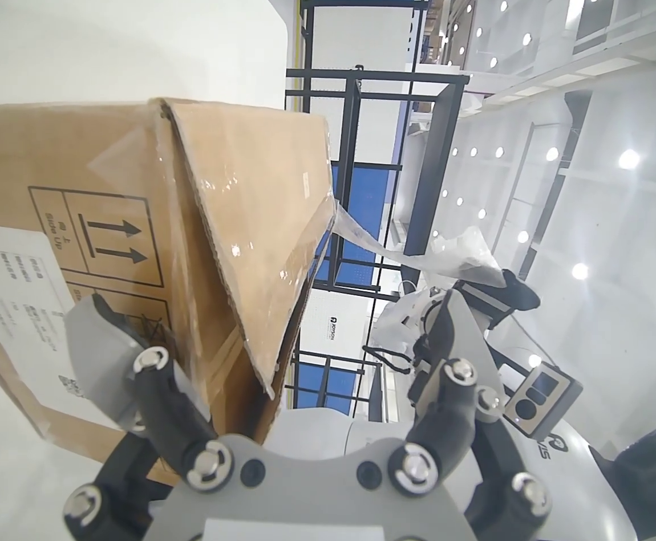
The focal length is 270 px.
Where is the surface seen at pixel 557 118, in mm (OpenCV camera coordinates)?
(3380, -2242, 4024)

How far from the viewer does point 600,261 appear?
3445 mm

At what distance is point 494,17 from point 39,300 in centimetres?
657.4

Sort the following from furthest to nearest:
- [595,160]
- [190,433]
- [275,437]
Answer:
[595,160]
[275,437]
[190,433]

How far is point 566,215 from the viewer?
155.03 inches

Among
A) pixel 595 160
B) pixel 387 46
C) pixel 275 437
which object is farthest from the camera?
pixel 595 160

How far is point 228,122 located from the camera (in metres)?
0.100

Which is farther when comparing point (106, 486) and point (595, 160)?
point (595, 160)

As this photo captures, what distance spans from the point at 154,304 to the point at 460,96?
1.038m

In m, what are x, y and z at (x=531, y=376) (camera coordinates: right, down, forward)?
(0.192, 0.100, 0.255)

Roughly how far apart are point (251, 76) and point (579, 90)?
5.286m

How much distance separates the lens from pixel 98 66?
0.192 m

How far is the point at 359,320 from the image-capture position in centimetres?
343.7

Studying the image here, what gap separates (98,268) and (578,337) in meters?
5.031

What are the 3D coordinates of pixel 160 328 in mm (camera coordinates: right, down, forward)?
(-67, 23, 104)

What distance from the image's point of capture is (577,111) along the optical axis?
3737 mm

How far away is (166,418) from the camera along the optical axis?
6.0cm

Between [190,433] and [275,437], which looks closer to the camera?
[190,433]

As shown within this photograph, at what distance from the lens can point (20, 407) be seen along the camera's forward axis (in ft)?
0.535

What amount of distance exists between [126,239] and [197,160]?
3.7cm

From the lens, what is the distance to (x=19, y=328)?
0.119 meters

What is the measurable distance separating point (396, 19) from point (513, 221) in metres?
3.759
